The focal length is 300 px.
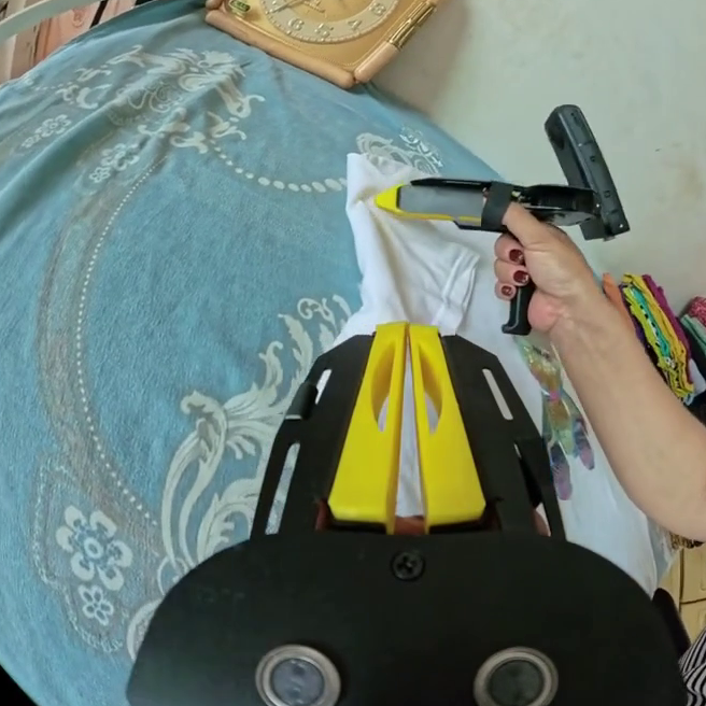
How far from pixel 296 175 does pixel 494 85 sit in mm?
737

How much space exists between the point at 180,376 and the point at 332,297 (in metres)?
0.165

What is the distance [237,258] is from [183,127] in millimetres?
213

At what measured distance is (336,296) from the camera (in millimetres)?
317

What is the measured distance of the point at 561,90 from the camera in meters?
0.541

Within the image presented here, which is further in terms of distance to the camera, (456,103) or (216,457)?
(456,103)

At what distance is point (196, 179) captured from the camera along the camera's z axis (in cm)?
28.1

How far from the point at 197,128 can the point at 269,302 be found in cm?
26.6

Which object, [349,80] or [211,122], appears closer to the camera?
[211,122]

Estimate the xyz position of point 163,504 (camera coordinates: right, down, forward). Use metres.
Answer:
(-0.134, 0.102, 0.175)

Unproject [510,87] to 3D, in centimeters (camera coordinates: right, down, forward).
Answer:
(41.7, -76.8, 58.3)

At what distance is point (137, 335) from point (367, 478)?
0.225m

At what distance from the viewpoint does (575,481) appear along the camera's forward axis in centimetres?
43.2

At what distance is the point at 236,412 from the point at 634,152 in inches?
52.65

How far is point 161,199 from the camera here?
0.253 m

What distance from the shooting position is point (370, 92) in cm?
58.4

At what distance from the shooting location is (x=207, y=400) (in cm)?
22.1

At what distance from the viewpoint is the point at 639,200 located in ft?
2.425

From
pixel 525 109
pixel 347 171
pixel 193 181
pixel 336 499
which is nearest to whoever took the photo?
pixel 336 499

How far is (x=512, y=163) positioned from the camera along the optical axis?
766 millimetres

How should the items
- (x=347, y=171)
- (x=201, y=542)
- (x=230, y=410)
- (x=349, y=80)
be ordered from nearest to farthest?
(x=201, y=542), (x=230, y=410), (x=347, y=171), (x=349, y=80)

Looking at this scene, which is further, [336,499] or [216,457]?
[216,457]

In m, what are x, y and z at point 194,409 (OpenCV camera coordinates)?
(-0.119, 0.042, 0.212)
